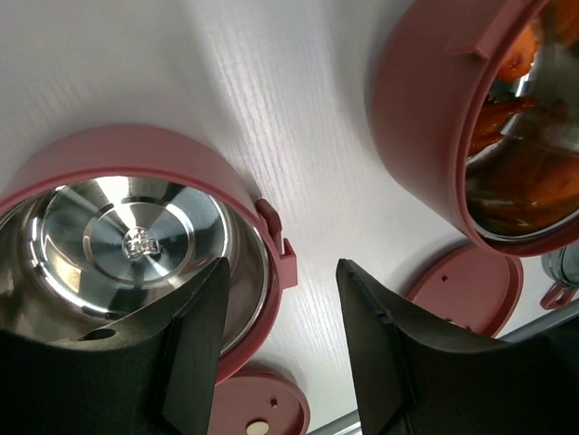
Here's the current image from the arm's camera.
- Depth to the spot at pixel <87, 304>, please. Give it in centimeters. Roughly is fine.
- 23 centimeters
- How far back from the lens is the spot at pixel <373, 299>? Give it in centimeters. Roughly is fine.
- 10 centimeters
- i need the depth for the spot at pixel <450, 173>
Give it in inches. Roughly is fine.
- 6 inches
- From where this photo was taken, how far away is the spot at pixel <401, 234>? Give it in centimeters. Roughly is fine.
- 29 centimeters
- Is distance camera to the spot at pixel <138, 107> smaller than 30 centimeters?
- Yes
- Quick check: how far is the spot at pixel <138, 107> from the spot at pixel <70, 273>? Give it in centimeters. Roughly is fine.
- 11 centimeters
